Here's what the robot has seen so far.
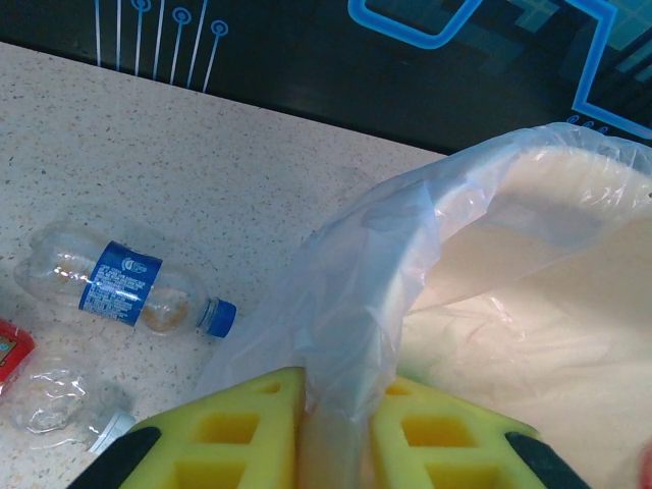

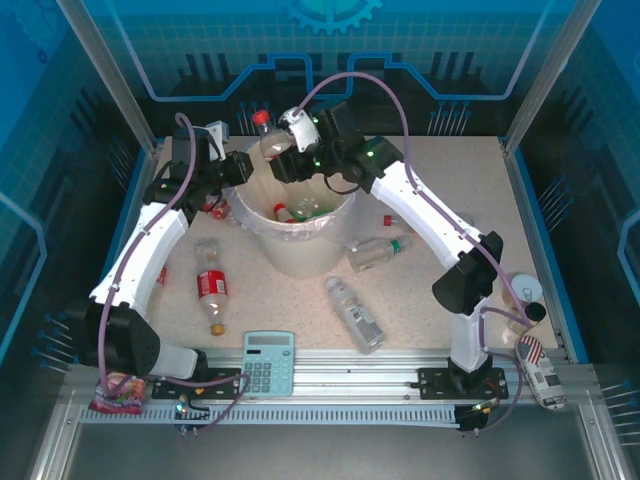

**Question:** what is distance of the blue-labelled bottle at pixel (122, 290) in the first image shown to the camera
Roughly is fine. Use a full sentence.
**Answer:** In camera coordinates, the blue-labelled bottle at pixel (122, 290) in the first image shown has a depth of 289 mm.

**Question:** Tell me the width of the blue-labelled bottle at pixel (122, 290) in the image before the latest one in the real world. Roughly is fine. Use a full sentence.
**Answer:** The real width of the blue-labelled bottle at pixel (122, 290) in the image before the latest one is roughly 52 mm.

